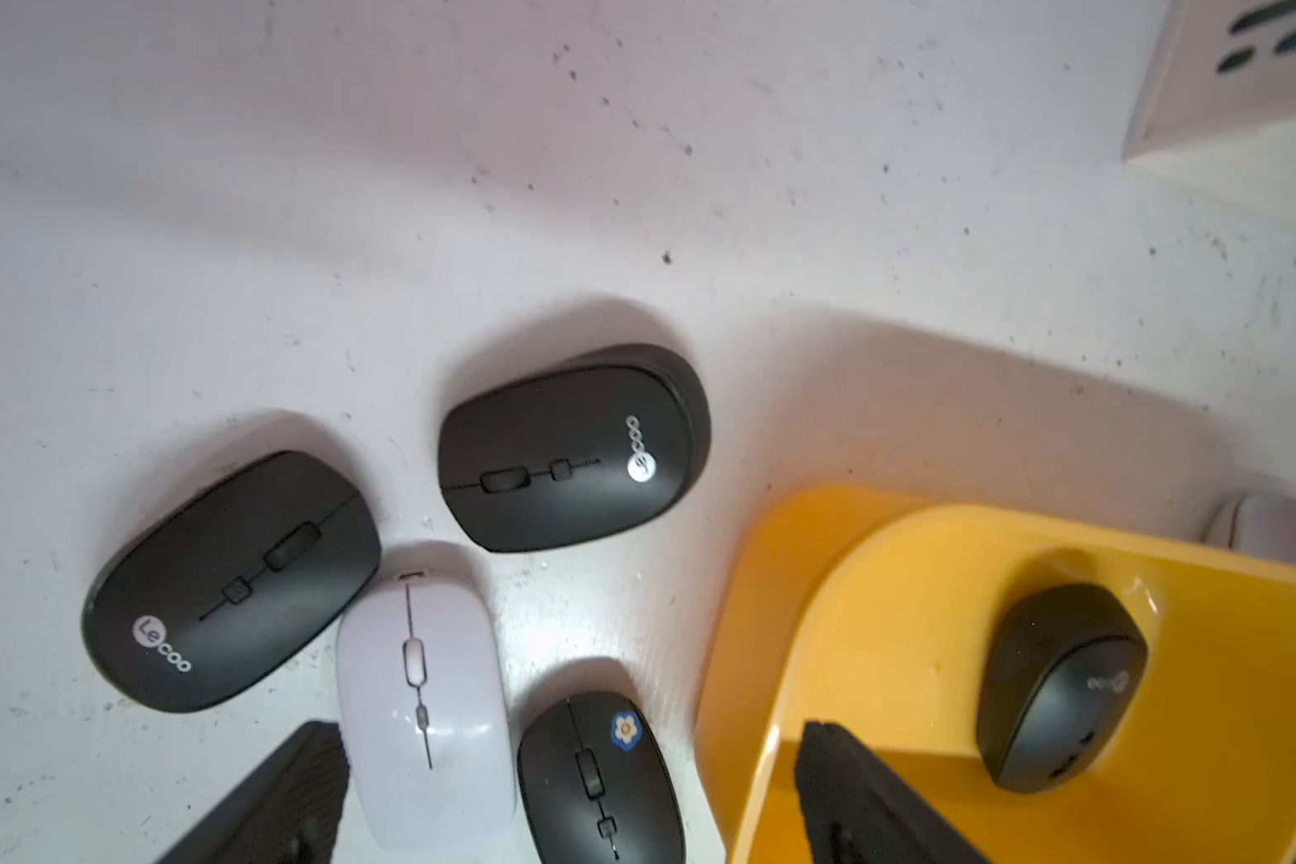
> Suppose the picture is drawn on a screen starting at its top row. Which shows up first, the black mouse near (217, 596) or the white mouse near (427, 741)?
The black mouse
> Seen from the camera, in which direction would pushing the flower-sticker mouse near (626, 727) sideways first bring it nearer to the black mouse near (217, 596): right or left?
Left
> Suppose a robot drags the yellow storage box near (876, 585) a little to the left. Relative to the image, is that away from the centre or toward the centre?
Toward the centre
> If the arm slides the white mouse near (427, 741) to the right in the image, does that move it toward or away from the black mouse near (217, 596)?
Away from
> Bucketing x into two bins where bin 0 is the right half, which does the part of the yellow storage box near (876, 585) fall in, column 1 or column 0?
Column 0
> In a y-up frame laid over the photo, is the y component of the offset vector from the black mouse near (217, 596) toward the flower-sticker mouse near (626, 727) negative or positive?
Negative
